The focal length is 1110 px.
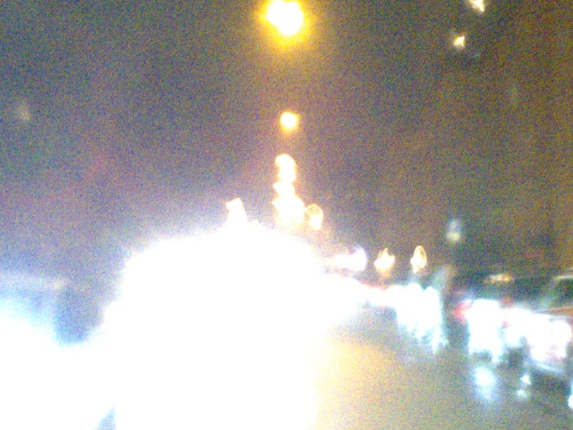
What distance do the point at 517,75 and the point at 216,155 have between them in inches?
798

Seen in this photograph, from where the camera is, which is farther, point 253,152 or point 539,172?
point 539,172

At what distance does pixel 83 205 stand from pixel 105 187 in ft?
4.48

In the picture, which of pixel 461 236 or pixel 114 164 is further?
pixel 114 164

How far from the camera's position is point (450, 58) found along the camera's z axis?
79575mm

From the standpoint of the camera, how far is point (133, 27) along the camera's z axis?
84.5 ft

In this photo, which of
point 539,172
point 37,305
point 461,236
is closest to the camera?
point 37,305

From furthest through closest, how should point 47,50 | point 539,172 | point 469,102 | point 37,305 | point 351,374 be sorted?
1. point 469,102
2. point 539,172
3. point 47,50
4. point 351,374
5. point 37,305

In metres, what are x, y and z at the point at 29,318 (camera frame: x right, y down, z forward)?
(-1.84, 0.71, 8.11)

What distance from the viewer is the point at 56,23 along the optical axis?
26.2m

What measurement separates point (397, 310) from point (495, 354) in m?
20.9

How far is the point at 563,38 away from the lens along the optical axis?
49.2 meters

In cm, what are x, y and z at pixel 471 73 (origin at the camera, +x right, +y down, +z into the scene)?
(1330, -967, 7939)

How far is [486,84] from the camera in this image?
78.2m

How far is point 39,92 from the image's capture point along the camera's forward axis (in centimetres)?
2492

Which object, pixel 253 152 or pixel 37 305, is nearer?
pixel 37 305

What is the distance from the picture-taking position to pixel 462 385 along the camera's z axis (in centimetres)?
1505

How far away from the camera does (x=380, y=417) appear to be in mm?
11880

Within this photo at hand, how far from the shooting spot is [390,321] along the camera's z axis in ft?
128

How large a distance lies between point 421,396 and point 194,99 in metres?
39.7

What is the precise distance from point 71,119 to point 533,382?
14.3 meters

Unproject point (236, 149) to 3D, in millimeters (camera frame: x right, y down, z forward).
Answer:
(-2217, -2774, 50100)

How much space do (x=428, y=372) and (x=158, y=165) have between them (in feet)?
116
